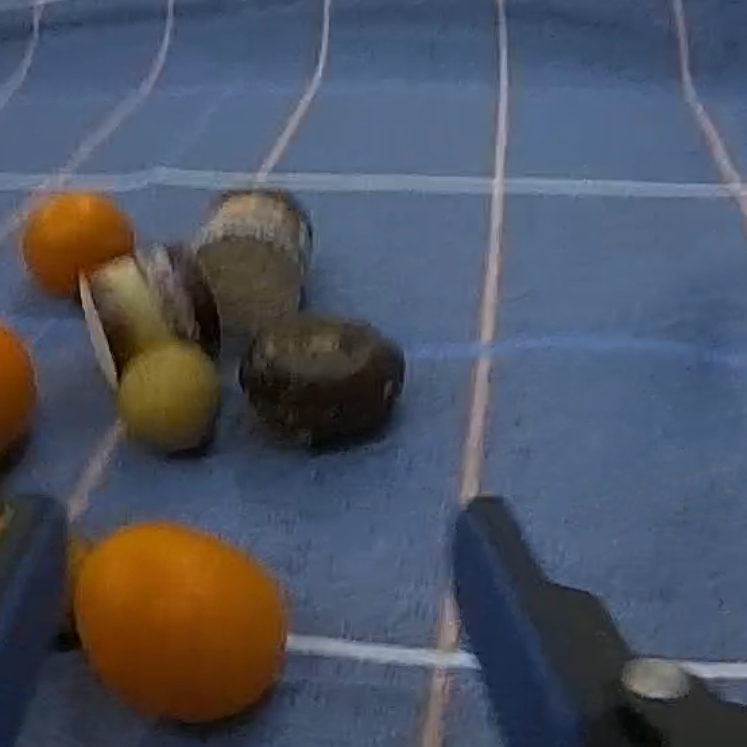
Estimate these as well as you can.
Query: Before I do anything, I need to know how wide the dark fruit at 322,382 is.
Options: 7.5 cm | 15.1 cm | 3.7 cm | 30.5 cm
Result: 3.7 cm
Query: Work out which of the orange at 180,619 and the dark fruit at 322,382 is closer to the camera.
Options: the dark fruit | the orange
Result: the orange
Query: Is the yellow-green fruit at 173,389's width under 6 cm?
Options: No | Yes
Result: Yes
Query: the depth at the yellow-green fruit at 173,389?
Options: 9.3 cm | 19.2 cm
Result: 19.2 cm
